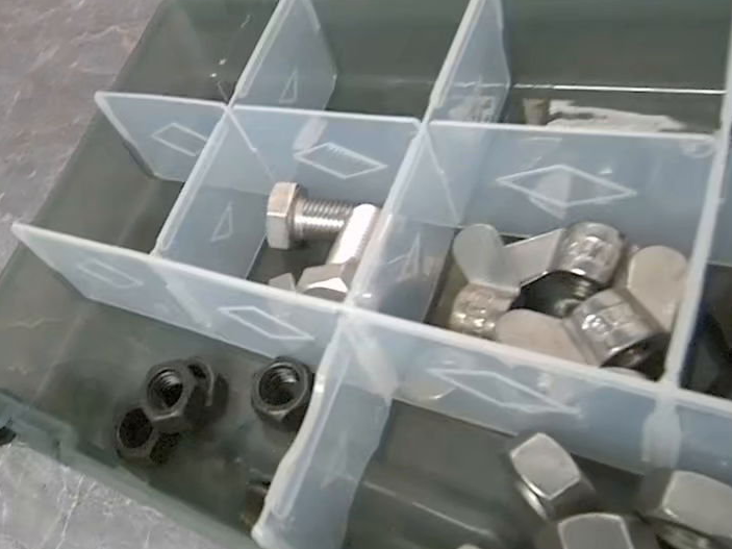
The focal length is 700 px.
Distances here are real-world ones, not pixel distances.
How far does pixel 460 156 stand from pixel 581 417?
7.7cm

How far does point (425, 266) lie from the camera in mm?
240

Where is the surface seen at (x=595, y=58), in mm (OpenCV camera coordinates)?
(73, -69, 270)

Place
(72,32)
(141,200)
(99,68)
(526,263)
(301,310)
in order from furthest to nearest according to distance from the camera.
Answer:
1. (72,32)
2. (99,68)
3. (141,200)
4. (526,263)
5. (301,310)

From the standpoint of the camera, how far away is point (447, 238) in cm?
25.0

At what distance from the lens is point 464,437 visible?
229 millimetres

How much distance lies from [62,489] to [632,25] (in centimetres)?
25.0

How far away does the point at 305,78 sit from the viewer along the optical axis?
29.6cm

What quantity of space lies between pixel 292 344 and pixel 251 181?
69mm

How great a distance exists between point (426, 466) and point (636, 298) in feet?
0.24

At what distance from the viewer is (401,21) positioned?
28.1 cm

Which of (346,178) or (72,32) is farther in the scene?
(72,32)

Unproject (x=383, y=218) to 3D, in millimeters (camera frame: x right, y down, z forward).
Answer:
(3, -15, 208)

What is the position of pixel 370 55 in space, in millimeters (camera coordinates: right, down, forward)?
(-1, -84, 301)

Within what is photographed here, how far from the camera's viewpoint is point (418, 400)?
0.23 meters

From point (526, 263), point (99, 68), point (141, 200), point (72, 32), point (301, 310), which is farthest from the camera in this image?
point (72, 32)

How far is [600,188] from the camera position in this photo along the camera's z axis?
22.1cm

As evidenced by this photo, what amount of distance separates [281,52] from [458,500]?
0.16 meters

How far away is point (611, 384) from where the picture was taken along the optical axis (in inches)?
6.77

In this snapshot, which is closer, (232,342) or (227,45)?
(232,342)

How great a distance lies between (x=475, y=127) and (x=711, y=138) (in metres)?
0.05

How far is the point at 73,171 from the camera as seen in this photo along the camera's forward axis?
0.909ft

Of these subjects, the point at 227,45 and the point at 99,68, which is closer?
the point at 227,45
